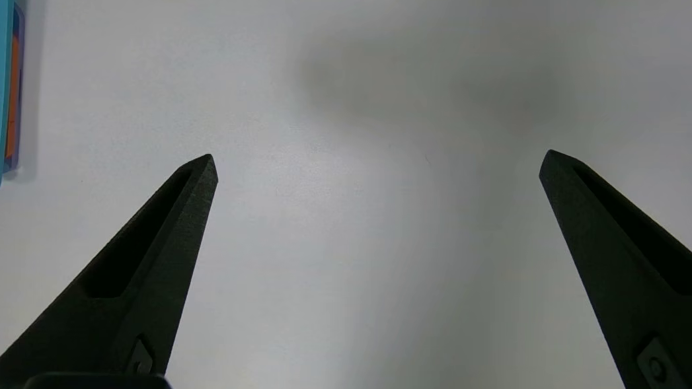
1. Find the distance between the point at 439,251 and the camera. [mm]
235 mm.
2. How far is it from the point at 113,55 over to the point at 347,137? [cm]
12 cm.
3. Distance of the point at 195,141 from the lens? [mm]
220 mm.
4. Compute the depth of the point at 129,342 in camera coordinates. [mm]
74 mm.
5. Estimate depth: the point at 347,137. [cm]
22 cm.
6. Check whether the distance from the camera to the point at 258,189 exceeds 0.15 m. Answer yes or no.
Yes.
